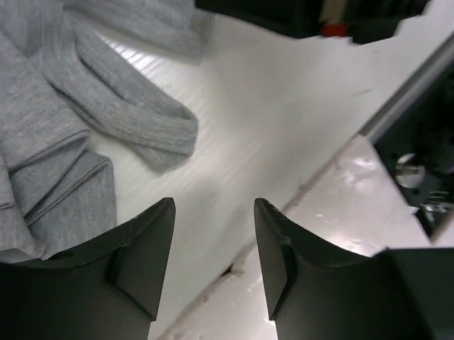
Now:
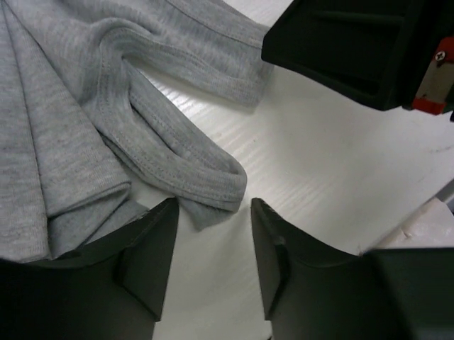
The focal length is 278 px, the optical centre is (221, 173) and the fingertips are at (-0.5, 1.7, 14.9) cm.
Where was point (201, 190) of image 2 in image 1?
[157, 136]
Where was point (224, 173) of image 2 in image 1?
[177, 119]
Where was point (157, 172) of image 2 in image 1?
[114, 121]
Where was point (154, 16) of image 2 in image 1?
out of view
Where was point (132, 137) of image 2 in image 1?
[85, 88]
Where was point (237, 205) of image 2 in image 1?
[191, 148]
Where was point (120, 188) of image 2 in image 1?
[80, 135]
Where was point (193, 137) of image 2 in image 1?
[144, 88]
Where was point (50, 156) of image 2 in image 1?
[1, 109]
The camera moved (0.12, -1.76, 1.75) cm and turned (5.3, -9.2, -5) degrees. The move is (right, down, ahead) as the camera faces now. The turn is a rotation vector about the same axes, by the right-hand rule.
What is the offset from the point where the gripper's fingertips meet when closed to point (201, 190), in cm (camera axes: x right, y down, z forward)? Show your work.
Same point in image 1: (157, 136)
Lens distortion: small
Corrected for the turn = (157, 136) rotated by (-5.3, 9.2, 5) degrees = (205, 159)
Disparity in y = 159 − 190 = -31 px
Pixels from centre = 159 − 173 = -14 px
Depth = (focal length × move down − pixels from centre × move ahead) ÷ disparity = (278 × (-1.76) − (-14) × 1.75) ÷ (-31) = (-489.28 − (-24.5)) ÷ (-31) = -464.78 ÷ (-31) = 15.0 cm
Right of the camera = (x − centre x) × depth ÷ focal length = (201 − 221) × 15.0 ÷ 278 = -1.1 cm
Down from the camera = (y − centre y) × depth ÷ focal length = (190 − 173) × 15.0 ÷ 278 = 0.9 cm
From the fingertips = (right, down, depth) − fingertips = (-1.1, 0.9, 15.0) − (-0.5, 1.7, 14.9) = (-0.6, -0.8, 0.1) cm
Between the fingers? maybe
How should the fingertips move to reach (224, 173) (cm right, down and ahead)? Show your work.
Same point in image 1: (177, 119)
Lens distortion: small
Corrected for the turn = (177, 119) rotated by (-5.3, 9.2, 5) degrees = (226, 144)
Disparity in y = 144 − 173 = -29 px
Pixels from centre = 144 − 173 = -29 px
Depth = (focal length × move down − pixels from centre × move ahead) ÷ disparity = (278 × (-1.76) − (-29) × 1.75) ÷ (-29) = (-489.28 − (-50.75)) ÷ (-29) = -438.53 ÷ (-29) = 15.1 cm
Right of the camera = (x − centre x) × depth ÷ focal length = (224 − 221) × 15.1 ÷ 278 = 0.2 cm
Down from the camera = (y − centre y) × depth ÷ focal length = (173 − 173) × 15.1 ÷ 278 = 0.0 cm
From the fingertips = (right, down, depth) − fingertips = (0.2, 0.0, 15.1) − (-0.5, 1.7, 14.9) = (0.7, -1.7, 0.2) cm
Between the fingers? maybe
